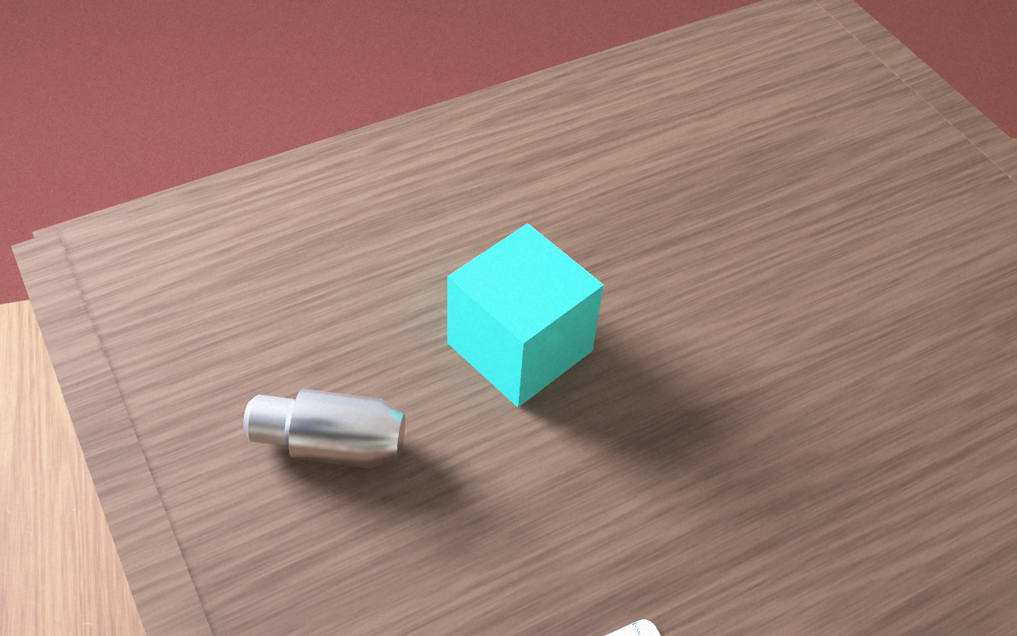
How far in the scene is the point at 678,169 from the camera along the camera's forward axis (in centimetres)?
39.0

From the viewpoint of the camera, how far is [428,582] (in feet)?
0.95

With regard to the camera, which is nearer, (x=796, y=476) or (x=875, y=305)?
(x=796, y=476)

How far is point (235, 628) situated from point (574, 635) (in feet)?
0.28

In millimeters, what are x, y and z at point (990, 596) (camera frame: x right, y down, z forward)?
(128, 74, 295)

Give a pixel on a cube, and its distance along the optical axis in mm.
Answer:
(523, 313), 307 mm

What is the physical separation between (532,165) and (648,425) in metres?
0.11

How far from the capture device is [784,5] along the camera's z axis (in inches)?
17.78

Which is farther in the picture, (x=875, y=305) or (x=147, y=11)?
(x=147, y=11)

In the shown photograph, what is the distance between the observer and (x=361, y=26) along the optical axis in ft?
6.15

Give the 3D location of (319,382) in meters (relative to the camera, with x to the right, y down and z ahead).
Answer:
(-0.056, 0.019, 0.328)

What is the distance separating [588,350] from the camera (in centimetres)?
33.7

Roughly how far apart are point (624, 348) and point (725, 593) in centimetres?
8.2

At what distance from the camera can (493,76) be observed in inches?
71.22

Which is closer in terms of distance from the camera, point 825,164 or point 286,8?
point 825,164

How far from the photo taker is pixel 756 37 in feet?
1.44

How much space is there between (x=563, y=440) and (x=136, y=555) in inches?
4.71

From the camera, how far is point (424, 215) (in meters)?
0.37
